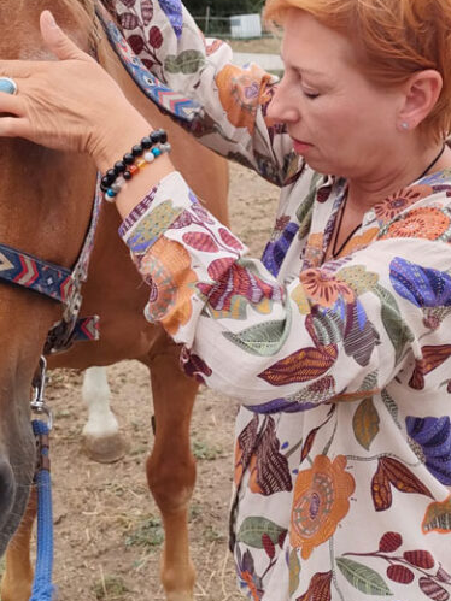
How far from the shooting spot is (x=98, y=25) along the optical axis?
5.07 feet

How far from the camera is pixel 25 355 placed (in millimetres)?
1287

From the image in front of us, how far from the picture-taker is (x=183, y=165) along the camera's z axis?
2322mm

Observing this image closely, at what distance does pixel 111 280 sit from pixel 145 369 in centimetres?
263

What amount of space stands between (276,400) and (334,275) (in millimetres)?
190

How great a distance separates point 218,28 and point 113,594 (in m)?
29.8

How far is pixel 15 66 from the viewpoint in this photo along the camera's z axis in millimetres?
1155

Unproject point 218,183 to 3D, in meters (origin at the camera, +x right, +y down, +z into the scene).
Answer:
(-0.02, -0.41, 2.68)

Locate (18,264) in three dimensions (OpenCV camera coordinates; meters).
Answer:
(-0.32, -0.06, 1.20)

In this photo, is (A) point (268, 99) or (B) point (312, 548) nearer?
(B) point (312, 548)

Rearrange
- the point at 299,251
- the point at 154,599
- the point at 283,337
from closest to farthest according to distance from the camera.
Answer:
the point at 283,337, the point at 299,251, the point at 154,599

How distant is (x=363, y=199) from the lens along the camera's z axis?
136 centimetres

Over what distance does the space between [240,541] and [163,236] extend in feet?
2.23

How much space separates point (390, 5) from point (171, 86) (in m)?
0.85

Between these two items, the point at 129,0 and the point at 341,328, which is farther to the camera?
the point at 129,0

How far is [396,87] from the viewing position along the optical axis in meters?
1.15

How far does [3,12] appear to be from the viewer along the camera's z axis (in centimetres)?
126

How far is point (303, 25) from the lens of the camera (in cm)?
118

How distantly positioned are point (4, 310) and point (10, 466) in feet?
0.78

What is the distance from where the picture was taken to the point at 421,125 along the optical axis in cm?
125

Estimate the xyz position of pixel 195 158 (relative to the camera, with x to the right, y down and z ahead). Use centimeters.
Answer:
(-9, -45, 243)

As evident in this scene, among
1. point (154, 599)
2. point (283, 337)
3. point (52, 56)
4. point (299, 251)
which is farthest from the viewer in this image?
point (154, 599)

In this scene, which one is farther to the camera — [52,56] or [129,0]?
[129,0]
